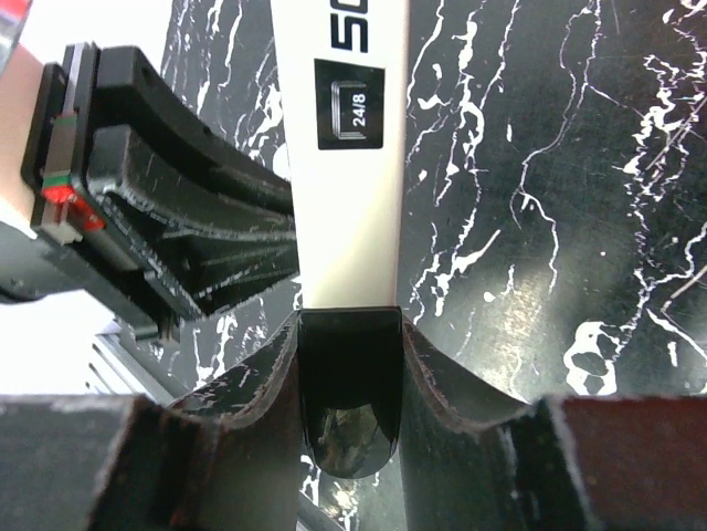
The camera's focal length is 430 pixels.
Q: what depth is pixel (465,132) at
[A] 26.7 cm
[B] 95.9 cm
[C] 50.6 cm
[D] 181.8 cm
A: A
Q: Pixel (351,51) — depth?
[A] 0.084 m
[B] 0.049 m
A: A
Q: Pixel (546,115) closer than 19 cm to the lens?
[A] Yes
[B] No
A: B
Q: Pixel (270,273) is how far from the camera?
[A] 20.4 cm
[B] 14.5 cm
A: A
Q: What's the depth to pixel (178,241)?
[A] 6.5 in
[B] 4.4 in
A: A
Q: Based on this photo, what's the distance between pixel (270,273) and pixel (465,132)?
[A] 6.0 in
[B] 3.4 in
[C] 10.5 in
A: A
